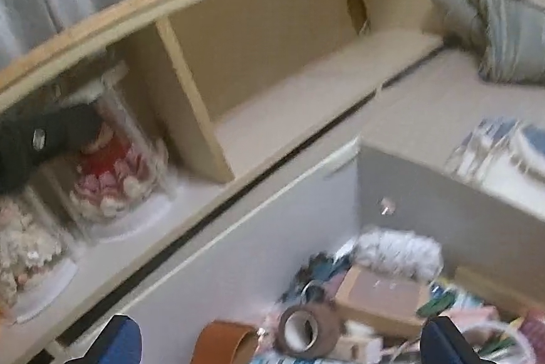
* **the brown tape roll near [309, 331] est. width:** 48 mm.
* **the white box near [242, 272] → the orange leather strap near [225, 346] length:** 62 mm.
